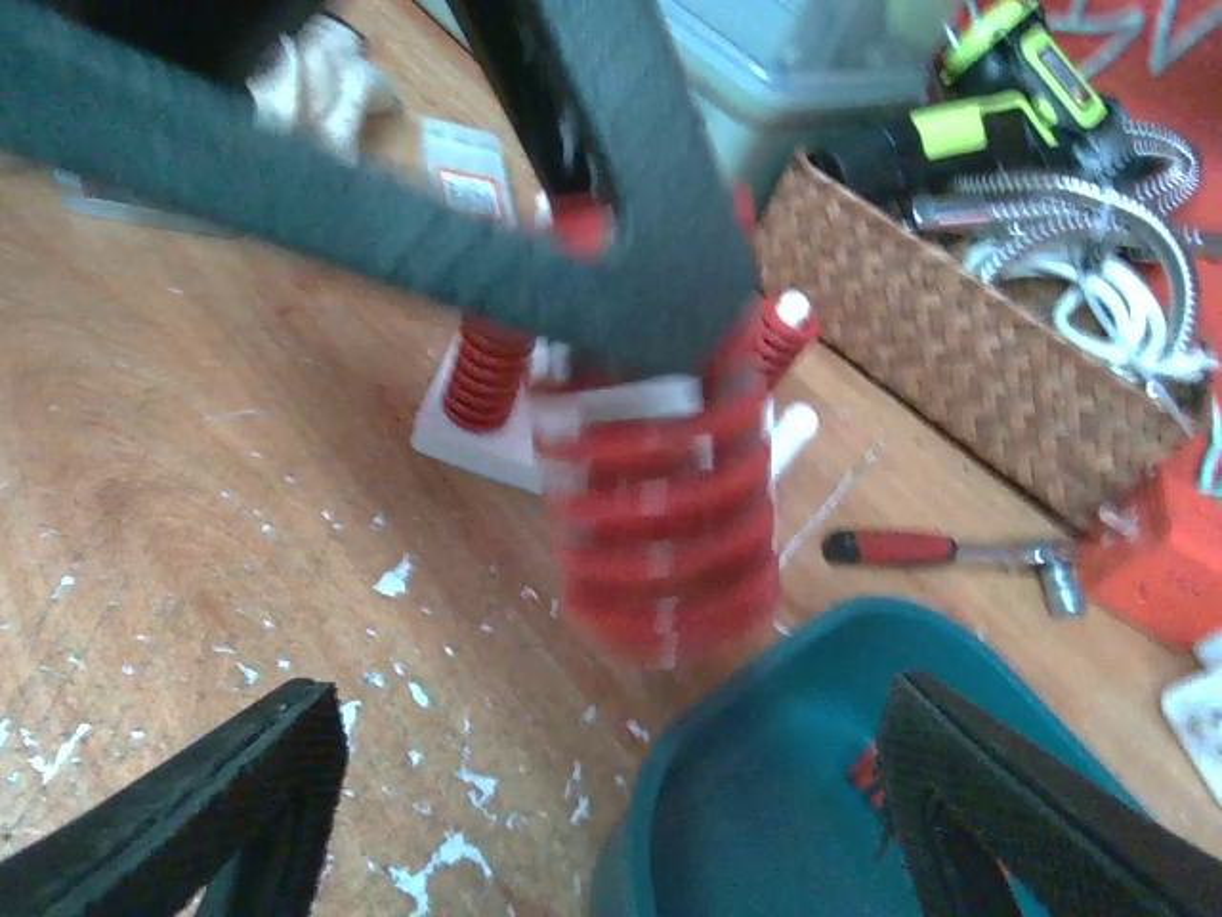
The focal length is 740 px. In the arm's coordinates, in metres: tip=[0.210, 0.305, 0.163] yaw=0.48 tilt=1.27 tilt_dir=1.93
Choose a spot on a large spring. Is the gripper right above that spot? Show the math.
Large spring: pixel (669, 516)
Spot straight below the gripper: (611, 710)
Error right in the picture ≈ -0.007 m (as if seen from straight overhead; perspective puts the point's pixel right of the landing spot)
Error up in the picture ≈ 0.005 m
Picture right, in the arm's axes = (cos(yaw), sin(yaw)) = (cos(0.48), sin(0.48)) = (0.887, 0.462)
Picture up, in the arm's axes = (-sin(yaw), cos(yaw)) = (-0.462, 0.887)
Move = error right × picture right + error up × picture up = -0.007 × (0.887, 0.462) + 0.005 × (-0.462, 0.887) = (-0.009, 0.001) m
New position = tip + move = (0.210, 0.305) + (-0.009, 0.001) = (0.201, 0.306) m
Distance to move = √((-0.009)² + 0.001²) = 0.009 m
Lined up (within 0.02 m)? 0.009 < 0.02, so yes
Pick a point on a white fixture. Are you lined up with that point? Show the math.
White fixture: pixel (478, 444)
Spot straight below the gripper: (611, 710)
Error right in the picture ≈ -0.011 m
Error up in the picture ≈ 0.169 m
Picture right, in the arm's axes = (cos(yaw), sin(yaw)) = (cos(0.48), sin(0.48)) = (0.887, 0.462)
Picture up, in the arm's axes = (-sin(yaw), cos(yaw)) = (-0.462, 0.887)
Move = error right × picture right + error up × picture up = -0.011 × (0.887, 0.462) + 0.169 × (-0.462, 0.887) = (-0.088, 0.145) m
New position = tip + move = (0.210, 0.305) + (-0.088, 0.145) = (0.122, 0.450) m
Distance to move = √((-0.088)² + 0.145²) = 0.170 m
Lined up (within 0.02 m)? 0.170 ≥ 0.02, so no
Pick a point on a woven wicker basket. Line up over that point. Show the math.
Woven wicker basket: pixel (955, 325)
Spot straight below the gripper: (611, 710)
Error right in the picture ≈ 0.228 m
Error up in the picture ≈ 0.296 m
Picture right, in the arm's axes = (cos(yaw), sin(yaw)) = (cos(0.48), sin(0.48)) = (0.887, 0.462)
Picture up, in the arm's axes = (-sin(yaw), cos(yaw)) = (-0.462, 0.887)
Move = error right × picture right + error up × picture up = 0.228 × (0.887, 0.462) + 0.296 × (-0.462, 0.887) = (0.065, 0.368) m
New position = tip + move = (0.210, 0.305) + (0.065, 0.368) = (0.275, 0.673) m
Distance to move = √(0.065² + 0.368²) = 0.374 m
Lined up before moving (within 0.02 m)? 0.374 ≥ 0.02, so no
